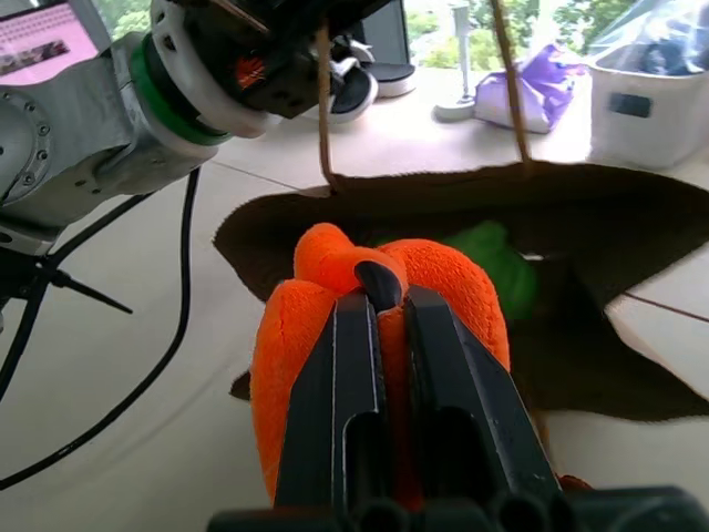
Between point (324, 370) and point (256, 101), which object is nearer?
point (324, 370)

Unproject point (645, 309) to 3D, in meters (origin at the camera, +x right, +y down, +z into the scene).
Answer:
(0.186, 0.027, 0.270)

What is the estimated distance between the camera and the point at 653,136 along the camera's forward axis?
1.270 ft

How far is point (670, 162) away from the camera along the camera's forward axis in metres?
0.399

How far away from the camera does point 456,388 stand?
6.4 cm

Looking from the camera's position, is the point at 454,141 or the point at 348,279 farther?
the point at 454,141

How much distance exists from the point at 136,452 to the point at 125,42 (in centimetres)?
24.1

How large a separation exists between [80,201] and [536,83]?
0.488m

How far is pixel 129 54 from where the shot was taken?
184 millimetres

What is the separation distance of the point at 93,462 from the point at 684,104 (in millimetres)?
529

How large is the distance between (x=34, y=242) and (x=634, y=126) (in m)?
0.463

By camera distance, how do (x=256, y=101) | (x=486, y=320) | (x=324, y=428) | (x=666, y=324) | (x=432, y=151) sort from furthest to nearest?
(x=432, y=151) > (x=666, y=324) > (x=256, y=101) > (x=486, y=320) > (x=324, y=428)

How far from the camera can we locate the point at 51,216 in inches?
8.25

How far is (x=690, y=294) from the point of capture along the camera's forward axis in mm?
274

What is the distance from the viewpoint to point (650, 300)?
0.903ft

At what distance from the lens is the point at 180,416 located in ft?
0.973

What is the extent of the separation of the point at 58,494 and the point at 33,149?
0.702 feet

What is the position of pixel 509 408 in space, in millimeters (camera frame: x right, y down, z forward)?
(23, 20, 63)

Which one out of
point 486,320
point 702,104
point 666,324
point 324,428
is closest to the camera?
point 324,428

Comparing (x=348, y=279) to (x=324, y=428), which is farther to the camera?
(x=348, y=279)

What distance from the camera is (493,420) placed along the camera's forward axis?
0.060 metres

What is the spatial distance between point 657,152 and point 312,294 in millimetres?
426

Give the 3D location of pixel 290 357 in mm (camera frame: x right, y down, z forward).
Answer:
(-12, 19, 93)
